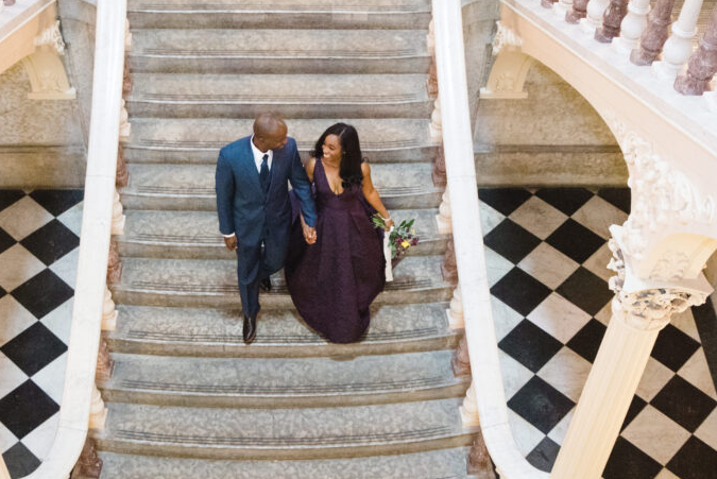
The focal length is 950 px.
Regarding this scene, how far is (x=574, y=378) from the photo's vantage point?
6548mm

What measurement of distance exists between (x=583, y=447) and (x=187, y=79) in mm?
3331

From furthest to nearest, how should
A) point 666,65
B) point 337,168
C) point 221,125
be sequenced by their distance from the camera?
point 221,125 > point 337,168 > point 666,65

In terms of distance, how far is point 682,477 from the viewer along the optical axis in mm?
6101

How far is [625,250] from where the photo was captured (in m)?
3.96

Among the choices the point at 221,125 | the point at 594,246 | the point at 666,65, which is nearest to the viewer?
the point at 666,65

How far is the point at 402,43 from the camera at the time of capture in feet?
20.7

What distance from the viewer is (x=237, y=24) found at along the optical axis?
20.6 ft

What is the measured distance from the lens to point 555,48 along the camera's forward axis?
5.25m

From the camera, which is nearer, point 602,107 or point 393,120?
point 602,107

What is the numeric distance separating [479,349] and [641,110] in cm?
180

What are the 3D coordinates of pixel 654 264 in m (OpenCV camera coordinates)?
(1.19, 0.10, 3.88)

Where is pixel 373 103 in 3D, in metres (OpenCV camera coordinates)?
(0.09, -0.86, 6.08)

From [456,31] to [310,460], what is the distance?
2680 mm

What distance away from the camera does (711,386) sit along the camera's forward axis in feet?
21.7

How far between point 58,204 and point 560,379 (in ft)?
13.2

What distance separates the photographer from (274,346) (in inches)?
221

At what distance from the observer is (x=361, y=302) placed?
18.0 ft

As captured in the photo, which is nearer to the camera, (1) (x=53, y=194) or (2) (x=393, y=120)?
(2) (x=393, y=120)

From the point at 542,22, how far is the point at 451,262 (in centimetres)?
146

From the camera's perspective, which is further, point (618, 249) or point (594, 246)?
point (594, 246)

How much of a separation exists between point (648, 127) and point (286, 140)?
1738 millimetres

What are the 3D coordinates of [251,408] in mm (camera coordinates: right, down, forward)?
(-646, 1018, 5648)
